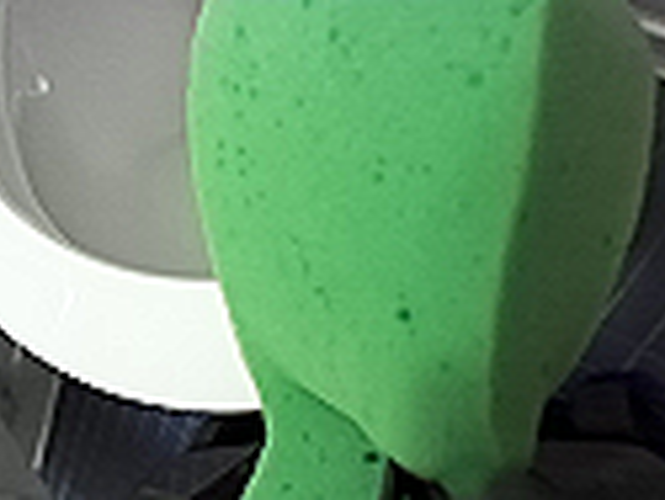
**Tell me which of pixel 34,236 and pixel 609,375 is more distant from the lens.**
pixel 609,375

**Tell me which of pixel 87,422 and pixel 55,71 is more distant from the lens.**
pixel 87,422

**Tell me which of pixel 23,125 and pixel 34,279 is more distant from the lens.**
pixel 23,125

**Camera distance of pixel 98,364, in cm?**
28.3 centimeters

